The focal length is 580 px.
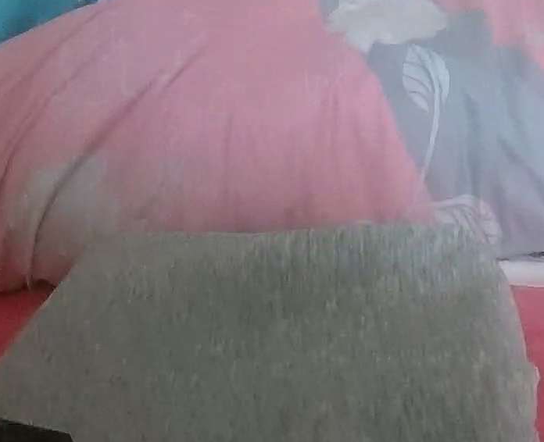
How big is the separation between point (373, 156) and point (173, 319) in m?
0.226

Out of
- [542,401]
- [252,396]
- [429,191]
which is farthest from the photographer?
[429,191]

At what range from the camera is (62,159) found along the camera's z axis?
0.415 meters

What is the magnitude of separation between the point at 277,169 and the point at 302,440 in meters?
0.271

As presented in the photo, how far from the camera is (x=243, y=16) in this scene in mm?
476

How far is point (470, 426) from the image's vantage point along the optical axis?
0.480 ft

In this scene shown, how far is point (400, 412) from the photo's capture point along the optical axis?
0.157 m

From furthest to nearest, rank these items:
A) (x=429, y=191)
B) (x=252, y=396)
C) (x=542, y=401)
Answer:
(x=429, y=191) → (x=542, y=401) → (x=252, y=396)

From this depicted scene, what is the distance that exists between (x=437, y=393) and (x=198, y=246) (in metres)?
0.139

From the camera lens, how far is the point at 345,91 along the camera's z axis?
0.412m

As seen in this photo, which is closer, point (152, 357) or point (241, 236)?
point (152, 357)

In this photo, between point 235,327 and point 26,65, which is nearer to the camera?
point 235,327

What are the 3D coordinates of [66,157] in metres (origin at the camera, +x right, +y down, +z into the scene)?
(-0.152, -0.052, 0.415)

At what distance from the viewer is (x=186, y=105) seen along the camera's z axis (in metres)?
0.422

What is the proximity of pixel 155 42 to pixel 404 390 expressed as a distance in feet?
1.227

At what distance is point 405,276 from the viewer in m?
0.226

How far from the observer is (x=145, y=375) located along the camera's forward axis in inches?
7.95

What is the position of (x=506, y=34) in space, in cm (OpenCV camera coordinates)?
(18.8, -16.4, 44.3)

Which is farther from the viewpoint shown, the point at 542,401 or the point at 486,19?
the point at 486,19

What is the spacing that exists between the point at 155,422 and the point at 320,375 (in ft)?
0.182

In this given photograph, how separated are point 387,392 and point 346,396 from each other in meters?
0.013

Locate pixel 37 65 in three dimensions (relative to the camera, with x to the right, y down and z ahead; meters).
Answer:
(-0.192, -0.135, 0.442)

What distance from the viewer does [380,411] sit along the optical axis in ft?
0.526
